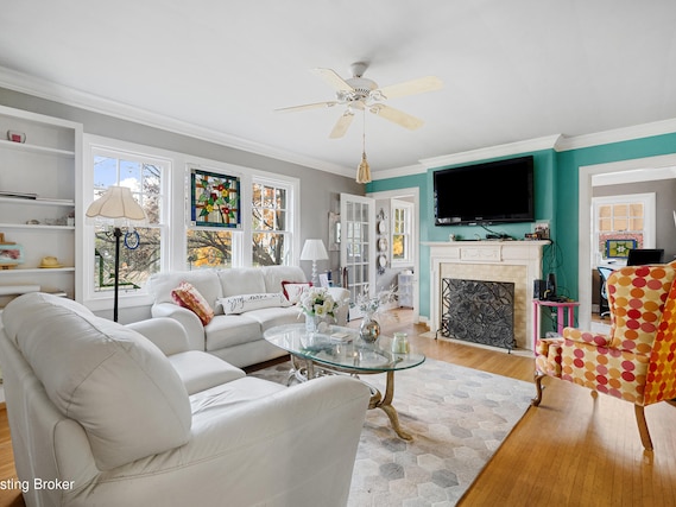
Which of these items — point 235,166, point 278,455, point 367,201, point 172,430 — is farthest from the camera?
point 367,201

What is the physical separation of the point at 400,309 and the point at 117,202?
5.50 m

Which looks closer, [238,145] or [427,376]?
[427,376]

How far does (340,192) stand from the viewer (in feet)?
18.8

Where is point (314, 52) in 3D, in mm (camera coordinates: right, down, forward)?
(-167, -1364, 2351)

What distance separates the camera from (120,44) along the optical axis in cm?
223

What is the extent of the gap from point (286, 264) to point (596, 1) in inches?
159

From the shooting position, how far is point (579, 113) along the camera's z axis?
3.49 metres

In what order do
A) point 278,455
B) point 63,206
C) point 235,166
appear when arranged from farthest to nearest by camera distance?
point 235,166 > point 63,206 > point 278,455

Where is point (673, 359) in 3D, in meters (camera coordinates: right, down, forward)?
(2.01, 0.64, 2.20)

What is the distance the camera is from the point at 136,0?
183cm

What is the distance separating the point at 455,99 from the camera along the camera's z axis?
3.12 metres

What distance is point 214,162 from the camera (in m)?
4.05

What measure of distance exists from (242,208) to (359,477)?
3346 millimetres

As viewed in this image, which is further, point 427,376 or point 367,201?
point 367,201

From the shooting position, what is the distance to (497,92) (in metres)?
2.99

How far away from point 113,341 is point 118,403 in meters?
0.16

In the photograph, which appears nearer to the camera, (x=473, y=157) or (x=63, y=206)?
(x=63, y=206)

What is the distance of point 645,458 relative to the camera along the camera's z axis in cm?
209

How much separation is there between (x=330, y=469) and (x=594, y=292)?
24.0 feet

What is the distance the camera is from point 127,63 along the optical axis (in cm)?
246

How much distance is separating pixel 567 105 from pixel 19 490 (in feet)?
15.6

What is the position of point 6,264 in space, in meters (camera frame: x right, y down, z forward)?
(-2.58, 0.08, 2.58)
